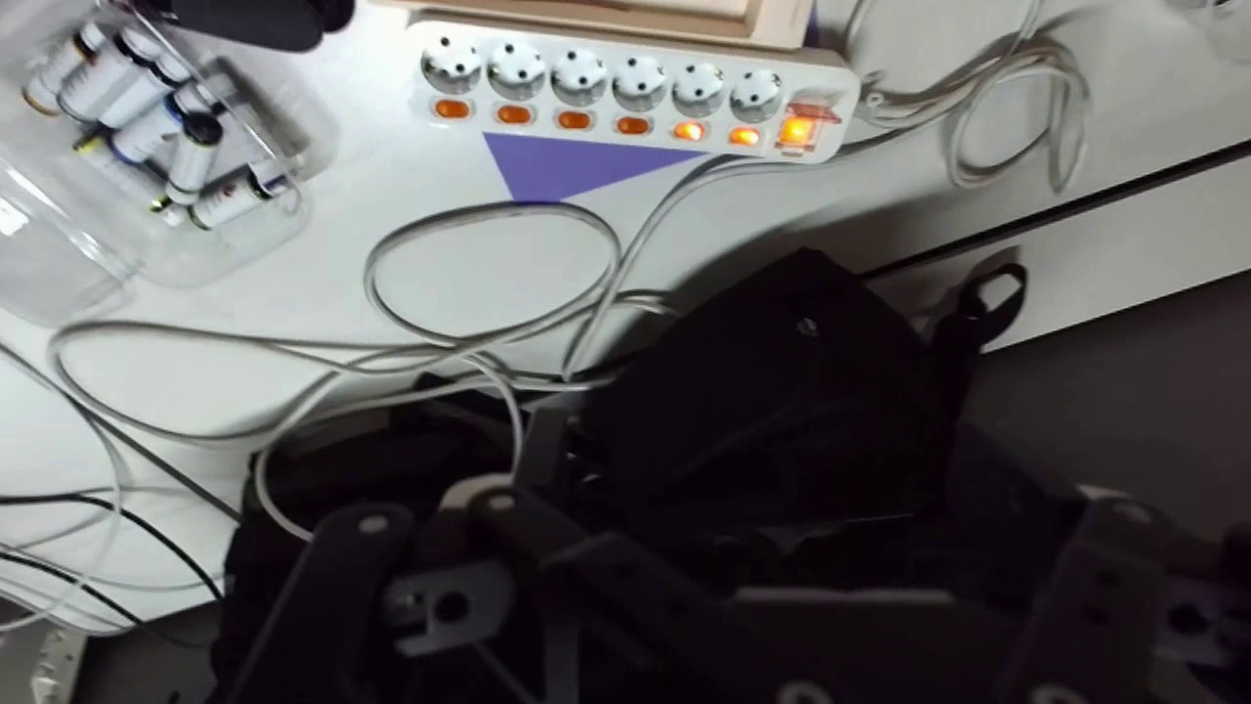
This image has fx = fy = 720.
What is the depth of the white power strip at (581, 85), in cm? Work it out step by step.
Physical size ≈ 30.6 cm
Opposite edges: (417, 70), (854, 110)
Size in the image = √((854 − 417)² + (110 − 70)²) = 439 px
Depth = focal length × physical size ÷ size in the image = 720 × 30.6 ÷ 439 = 50.2 cm
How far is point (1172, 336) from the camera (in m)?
0.73
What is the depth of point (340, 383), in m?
0.70
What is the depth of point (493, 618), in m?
0.12
